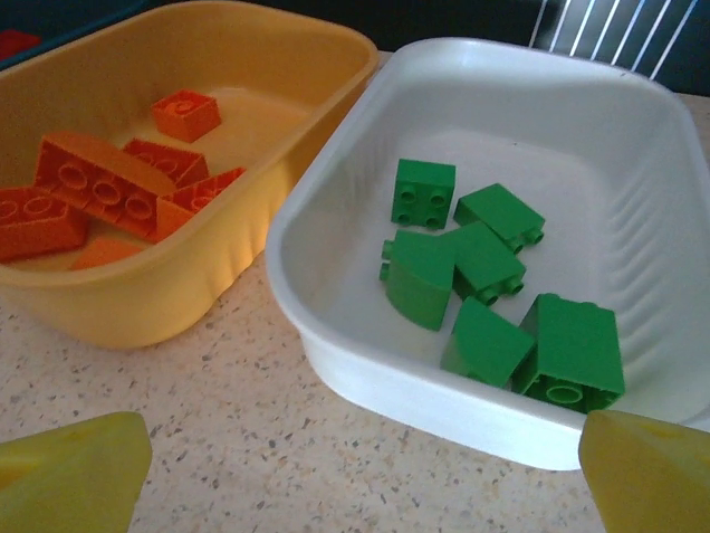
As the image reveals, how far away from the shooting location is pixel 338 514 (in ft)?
0.514

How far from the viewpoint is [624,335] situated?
0.646 feet

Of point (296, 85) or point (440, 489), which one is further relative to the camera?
point (296, 85)

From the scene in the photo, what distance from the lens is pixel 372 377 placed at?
0.138 metres

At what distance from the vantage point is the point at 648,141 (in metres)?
0.247

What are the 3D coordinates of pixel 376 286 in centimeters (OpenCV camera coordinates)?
(1.1, 1.0, 22.2)

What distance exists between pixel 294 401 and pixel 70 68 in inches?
8.84

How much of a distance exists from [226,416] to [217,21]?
0.900 feet

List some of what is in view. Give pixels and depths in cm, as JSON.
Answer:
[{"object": "orange tray wall", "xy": [166, 289], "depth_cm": 16.9}, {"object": "green legos", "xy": [489, 268], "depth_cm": 21.3}, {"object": "white tray", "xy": [366, 369], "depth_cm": 13.2}]

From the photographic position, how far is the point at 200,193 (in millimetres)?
223

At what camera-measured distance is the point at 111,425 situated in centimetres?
8.2

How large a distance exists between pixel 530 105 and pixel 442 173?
102mm

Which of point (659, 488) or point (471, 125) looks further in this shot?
point (471, 125)

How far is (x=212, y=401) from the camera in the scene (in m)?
0.183

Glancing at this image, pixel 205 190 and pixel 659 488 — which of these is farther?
pixel 205 190

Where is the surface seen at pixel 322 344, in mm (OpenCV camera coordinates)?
(-10, 23, 130)

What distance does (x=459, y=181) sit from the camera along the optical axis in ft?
0.917

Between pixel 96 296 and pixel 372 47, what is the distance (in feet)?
0.699
